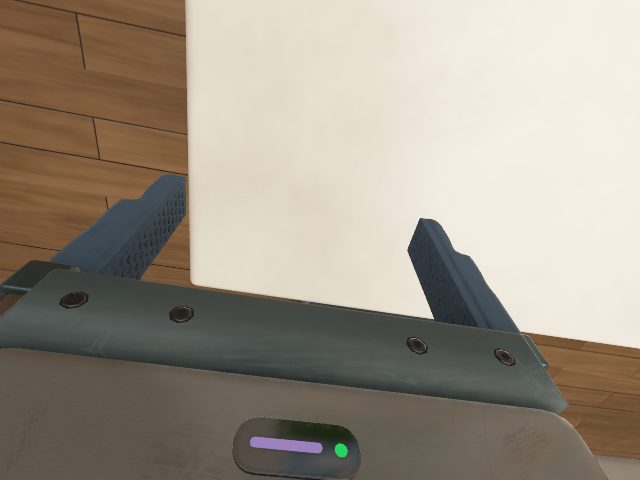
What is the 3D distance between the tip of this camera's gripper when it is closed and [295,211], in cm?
15.0

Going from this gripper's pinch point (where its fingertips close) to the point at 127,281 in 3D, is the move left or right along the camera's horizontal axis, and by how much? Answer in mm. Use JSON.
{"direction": "left", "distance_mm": 34}

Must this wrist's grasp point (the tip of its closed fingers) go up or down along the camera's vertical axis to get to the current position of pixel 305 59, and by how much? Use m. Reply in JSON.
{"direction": "up", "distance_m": 0.120}

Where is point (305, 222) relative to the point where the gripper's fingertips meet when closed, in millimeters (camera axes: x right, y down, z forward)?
(-6, -5, 155)

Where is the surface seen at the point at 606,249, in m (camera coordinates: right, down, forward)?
(0.285, 0.009, 0.334)

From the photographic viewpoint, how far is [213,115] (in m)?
0.27

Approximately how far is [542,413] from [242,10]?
269 millimetres

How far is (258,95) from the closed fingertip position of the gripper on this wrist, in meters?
0.14

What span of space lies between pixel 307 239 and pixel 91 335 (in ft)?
0.89

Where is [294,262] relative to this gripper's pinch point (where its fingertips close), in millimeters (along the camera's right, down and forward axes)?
(-18, 35, 180)

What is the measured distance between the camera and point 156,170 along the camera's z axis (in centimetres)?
107.5

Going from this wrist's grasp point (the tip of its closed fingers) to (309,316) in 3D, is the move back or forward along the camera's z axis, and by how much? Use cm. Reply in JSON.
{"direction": "back", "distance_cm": 8.8}

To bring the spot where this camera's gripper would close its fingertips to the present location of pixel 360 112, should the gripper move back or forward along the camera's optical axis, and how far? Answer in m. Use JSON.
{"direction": "forward", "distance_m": 0.102}

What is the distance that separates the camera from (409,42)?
9.44 inches

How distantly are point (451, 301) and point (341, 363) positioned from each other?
6.9cm

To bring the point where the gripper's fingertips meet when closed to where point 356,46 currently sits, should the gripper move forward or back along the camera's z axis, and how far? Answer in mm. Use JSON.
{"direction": "forward", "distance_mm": 78}

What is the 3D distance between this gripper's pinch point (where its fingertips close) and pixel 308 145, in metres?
0.13

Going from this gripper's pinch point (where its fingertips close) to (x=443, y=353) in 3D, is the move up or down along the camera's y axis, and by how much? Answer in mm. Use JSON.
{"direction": "down", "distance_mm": 37}

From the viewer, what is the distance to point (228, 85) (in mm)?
255

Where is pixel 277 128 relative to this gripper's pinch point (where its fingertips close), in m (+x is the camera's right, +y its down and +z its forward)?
(-0.026, -0.078, 0.108)
